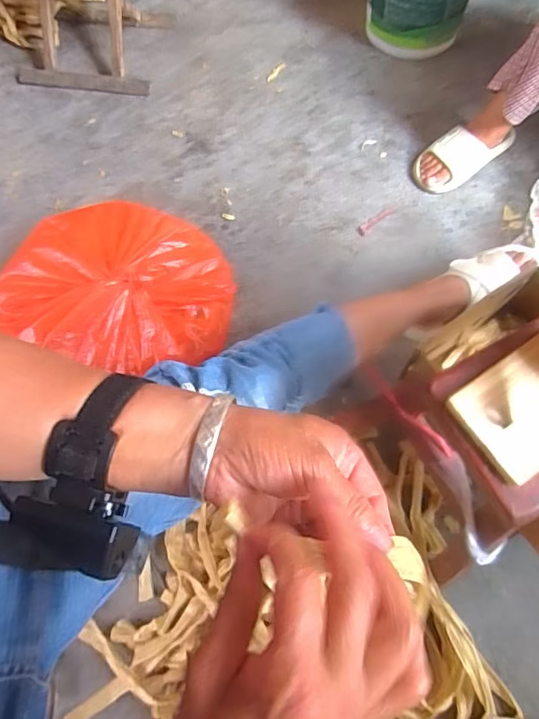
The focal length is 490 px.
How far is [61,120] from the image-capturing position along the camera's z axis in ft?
3.69

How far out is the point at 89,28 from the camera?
3.881 ft

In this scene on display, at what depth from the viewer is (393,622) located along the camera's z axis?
8.97 inches

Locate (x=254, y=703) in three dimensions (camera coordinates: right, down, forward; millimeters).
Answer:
(-4, 127, 207)

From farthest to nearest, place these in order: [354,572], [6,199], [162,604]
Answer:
[6,199]
[162,604]
[354,572]

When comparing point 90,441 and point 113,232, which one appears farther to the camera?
point 113,232

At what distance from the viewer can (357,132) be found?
105.0 centimetres

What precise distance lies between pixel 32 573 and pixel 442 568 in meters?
0.45

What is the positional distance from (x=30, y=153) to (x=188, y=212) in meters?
0.42

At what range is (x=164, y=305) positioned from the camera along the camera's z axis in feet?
2.55

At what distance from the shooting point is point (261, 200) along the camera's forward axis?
99.7cm

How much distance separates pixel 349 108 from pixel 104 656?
111.8cm

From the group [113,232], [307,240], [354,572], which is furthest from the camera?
[307,240]

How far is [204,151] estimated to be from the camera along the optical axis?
41.42 inches

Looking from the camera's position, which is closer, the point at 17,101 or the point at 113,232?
the point at 113,232

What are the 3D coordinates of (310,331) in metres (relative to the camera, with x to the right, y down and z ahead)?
(0.055, -0.042, 0.626)

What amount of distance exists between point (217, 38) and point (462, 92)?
640 millimetres

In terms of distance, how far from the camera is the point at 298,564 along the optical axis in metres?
0.22

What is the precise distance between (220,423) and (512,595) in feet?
2.11

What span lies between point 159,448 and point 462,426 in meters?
0.22

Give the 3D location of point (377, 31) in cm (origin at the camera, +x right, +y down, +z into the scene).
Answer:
(26.7, -80.9, 109.7)

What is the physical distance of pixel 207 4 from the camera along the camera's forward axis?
1.26 m

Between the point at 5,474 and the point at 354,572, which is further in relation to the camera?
the point at 5,474
